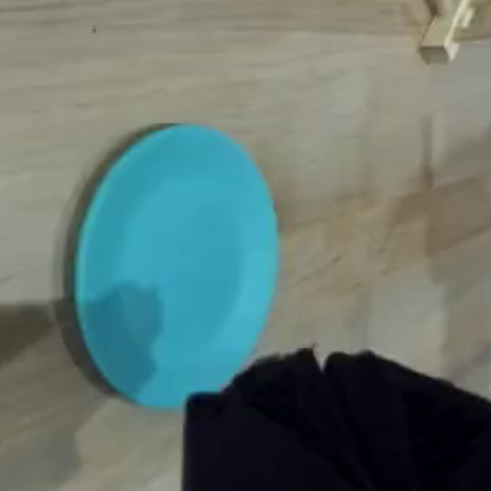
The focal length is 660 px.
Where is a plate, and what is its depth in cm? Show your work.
Location: (178, 231)
Opposite edges: (175, 125), (175, 406)
Apparent size = 406 - 125 = 281 px
Physical size ≈ 11.4 cm
Depth = focal length × physical size / apparent size = 660 × 11.4 / 281 = 26.8 cm
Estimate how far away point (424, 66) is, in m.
0.394
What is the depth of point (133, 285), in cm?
25.5
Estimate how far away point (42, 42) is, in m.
0.216
